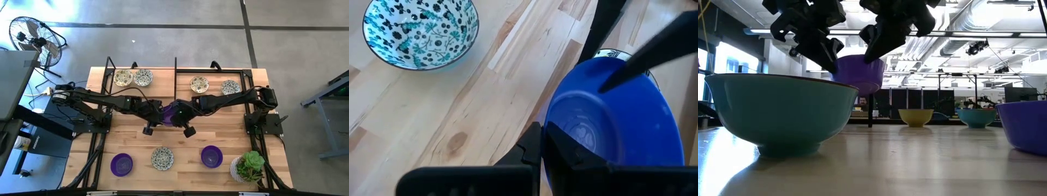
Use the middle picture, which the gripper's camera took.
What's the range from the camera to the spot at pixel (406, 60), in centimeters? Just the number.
21.6
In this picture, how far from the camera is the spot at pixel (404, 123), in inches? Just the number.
8.7
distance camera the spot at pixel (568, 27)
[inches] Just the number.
11.5
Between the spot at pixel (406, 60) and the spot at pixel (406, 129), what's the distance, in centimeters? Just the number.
8.5
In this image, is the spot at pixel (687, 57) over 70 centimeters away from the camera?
No.
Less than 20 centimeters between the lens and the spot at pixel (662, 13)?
No.
